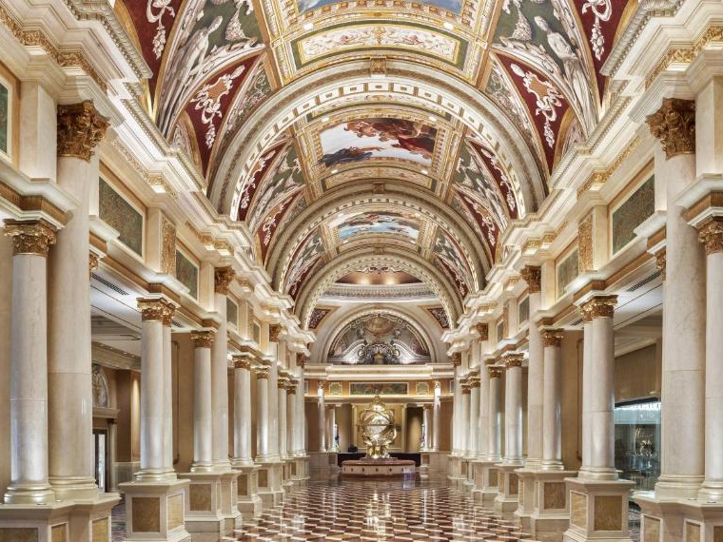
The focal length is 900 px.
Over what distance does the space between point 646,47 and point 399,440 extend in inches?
1743

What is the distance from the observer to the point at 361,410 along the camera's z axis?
51.1 m

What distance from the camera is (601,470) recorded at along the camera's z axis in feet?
43.1

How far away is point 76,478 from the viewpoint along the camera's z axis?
916cm

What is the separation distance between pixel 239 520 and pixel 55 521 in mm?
9867

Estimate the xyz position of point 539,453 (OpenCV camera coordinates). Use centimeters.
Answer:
(335, 342, 1698)

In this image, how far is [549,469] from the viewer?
16263mm

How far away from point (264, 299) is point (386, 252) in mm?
10829

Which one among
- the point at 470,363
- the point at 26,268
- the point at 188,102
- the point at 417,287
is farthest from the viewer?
the point at 417,287

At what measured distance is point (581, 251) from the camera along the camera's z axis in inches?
560

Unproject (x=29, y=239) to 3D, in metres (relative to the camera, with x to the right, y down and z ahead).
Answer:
(-3.22, -0.31, 8.79)

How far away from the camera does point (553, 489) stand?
638 inches

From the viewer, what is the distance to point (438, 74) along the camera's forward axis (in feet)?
61.2

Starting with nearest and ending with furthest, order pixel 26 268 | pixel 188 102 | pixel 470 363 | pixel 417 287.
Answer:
pixel 26 268
pixel 188 102
pixel 470 363
pixel 417 287

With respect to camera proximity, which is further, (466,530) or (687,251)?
(466,530)

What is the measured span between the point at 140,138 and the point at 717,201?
7569 mm

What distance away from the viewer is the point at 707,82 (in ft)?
28.8

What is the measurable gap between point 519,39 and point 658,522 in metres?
8.80

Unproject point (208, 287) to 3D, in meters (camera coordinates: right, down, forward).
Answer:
(-2.98, 0.32, 17.68)

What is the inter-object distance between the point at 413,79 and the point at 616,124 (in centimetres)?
779

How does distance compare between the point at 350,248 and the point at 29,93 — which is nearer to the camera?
the point at 29,93

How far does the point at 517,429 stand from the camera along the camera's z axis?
67.1 ft

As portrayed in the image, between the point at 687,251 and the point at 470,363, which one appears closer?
the point at 687,251
